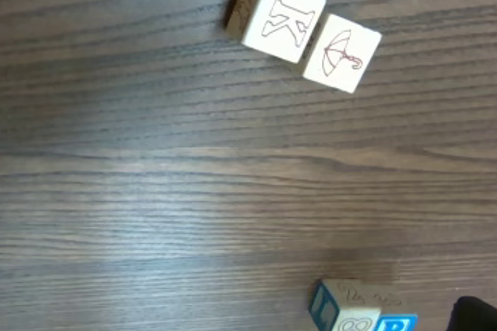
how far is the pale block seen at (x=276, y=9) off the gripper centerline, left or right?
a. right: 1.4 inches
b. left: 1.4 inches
a. right: 1.4 inches
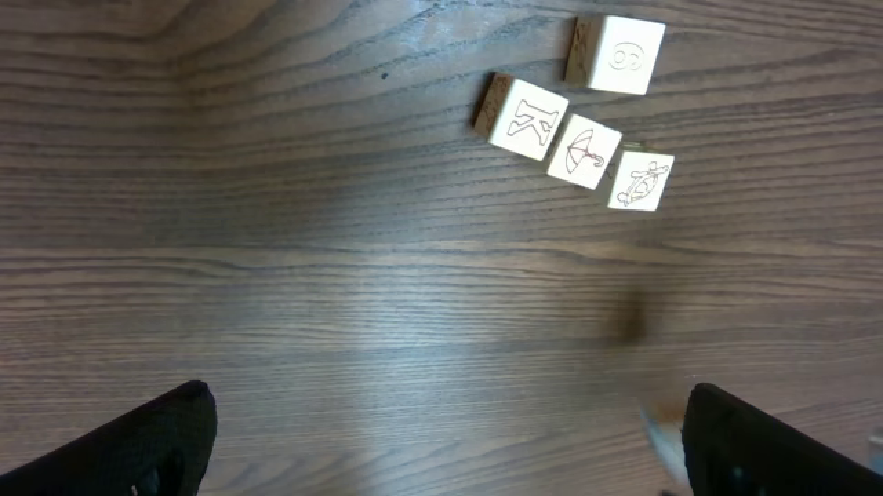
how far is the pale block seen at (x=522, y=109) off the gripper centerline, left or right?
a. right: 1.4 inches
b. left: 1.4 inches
a. right: 1.4 inches
